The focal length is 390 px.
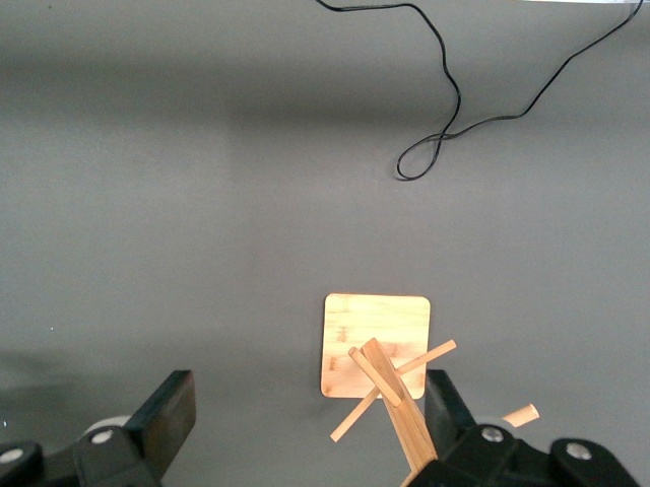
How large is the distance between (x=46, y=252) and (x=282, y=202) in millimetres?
360

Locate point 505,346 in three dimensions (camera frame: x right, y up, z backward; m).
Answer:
(0.283, -0.162, -0.623)

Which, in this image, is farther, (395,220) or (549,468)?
(395,220)

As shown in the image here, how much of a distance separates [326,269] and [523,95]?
0.41 meters

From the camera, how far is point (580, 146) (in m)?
0.61

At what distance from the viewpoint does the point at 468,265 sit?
24.15 inches

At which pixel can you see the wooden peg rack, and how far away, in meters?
(379, 357), 0.522 meters

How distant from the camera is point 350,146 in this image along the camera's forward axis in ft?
1.95

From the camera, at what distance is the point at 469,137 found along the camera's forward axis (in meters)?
0.60

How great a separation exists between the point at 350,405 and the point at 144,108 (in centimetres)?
54.9

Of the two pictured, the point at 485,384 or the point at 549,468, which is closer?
the point at 549,468

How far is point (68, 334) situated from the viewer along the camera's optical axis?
1.928ft

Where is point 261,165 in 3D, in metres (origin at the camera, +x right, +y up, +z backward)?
(-0.100, 0.119, -0.590)

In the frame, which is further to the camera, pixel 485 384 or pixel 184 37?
pixel 485 384

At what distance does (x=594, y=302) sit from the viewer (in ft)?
2.06

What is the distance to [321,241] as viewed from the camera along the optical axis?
0.60 m

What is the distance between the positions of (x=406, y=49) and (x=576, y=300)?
1.569 ft

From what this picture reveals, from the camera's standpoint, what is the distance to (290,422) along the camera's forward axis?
24.05 inches
